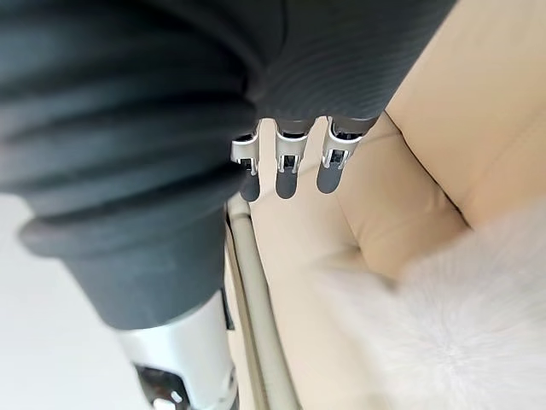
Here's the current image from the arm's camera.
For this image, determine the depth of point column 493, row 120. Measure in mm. approximately 314 mm
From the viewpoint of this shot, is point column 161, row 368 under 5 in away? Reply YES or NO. YES
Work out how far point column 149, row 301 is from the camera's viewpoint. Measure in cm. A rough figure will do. approximately 6 cm
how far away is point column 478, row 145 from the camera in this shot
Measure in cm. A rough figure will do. approximately 34 cm
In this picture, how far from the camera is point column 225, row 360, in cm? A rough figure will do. approximately 8 cm
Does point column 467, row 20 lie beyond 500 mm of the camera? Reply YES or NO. NO
